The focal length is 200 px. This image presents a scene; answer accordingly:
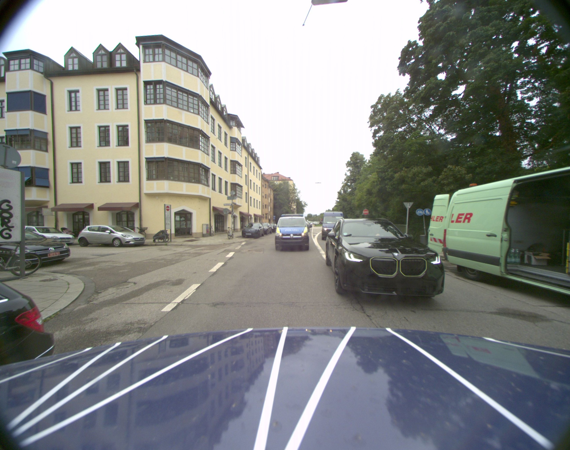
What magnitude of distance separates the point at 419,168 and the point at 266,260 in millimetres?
15113

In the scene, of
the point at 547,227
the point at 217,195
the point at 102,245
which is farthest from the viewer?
the point at 217,195

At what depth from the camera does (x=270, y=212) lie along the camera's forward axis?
207ft

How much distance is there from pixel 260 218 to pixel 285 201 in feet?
65.4

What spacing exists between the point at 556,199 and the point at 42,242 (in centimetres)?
1639

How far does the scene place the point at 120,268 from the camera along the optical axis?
769cm

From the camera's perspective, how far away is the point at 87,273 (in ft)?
22.8

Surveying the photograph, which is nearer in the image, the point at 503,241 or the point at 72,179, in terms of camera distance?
the point at 503,241

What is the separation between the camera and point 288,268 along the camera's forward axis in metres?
7.32

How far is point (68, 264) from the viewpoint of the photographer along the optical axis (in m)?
8.27

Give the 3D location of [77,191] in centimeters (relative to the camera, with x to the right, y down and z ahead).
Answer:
(-1862, -321, 1785)

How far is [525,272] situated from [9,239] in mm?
12691

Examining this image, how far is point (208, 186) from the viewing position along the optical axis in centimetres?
2030

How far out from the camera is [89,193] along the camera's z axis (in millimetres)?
17808

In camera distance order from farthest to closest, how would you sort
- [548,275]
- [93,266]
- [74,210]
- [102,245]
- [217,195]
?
[217,195], [74,210], [102,245], [93,266], [548,275]

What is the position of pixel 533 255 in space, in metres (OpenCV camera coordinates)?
(5.87, 0.67, 4.74)

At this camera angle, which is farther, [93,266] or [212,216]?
[212,216]

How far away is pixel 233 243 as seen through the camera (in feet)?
55.1

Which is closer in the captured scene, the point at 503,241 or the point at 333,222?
the point at 503,241

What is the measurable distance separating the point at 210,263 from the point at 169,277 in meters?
2.13

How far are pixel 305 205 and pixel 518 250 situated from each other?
239ft

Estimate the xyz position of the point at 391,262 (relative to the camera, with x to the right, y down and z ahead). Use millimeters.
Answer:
(1895, 630, 3590)

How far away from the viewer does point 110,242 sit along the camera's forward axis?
42.2 ft
